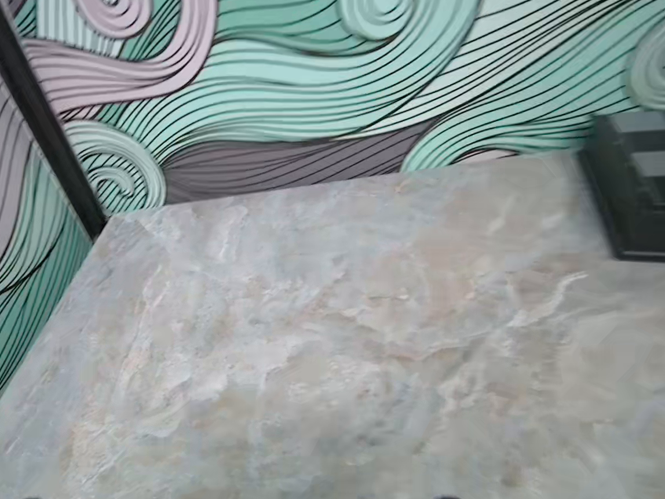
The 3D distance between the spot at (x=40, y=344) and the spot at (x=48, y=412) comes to 10.6 centimetres.
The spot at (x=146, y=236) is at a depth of 52.0 centimetres.
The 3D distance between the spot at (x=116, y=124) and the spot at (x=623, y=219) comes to 56.8 centimetres.
